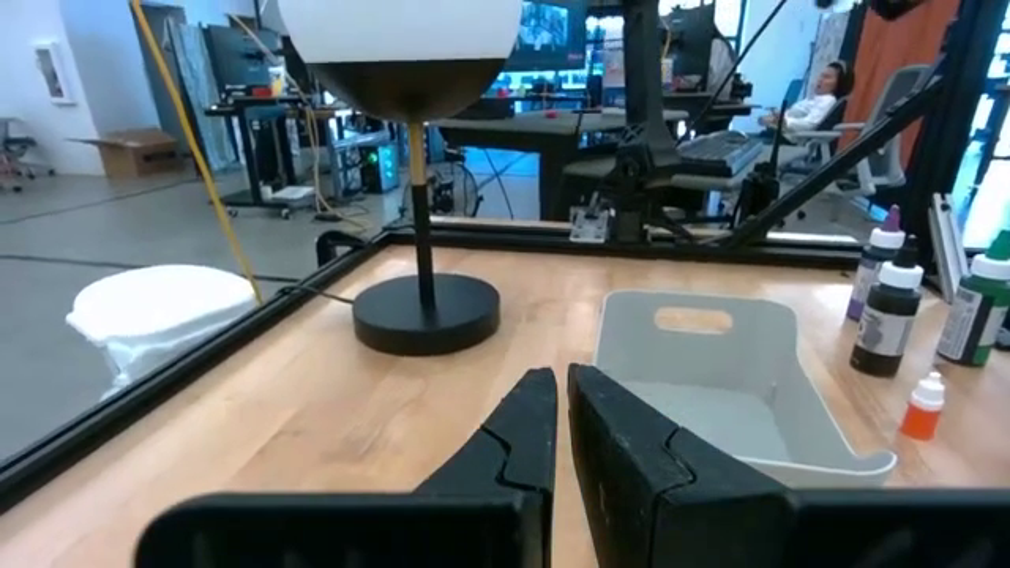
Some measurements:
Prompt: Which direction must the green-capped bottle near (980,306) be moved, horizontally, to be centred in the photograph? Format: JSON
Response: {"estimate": "left"}

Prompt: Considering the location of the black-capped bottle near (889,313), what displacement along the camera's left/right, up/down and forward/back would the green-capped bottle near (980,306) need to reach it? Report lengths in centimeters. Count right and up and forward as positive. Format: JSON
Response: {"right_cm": -9.2, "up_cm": -0.4, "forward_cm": -1.9}

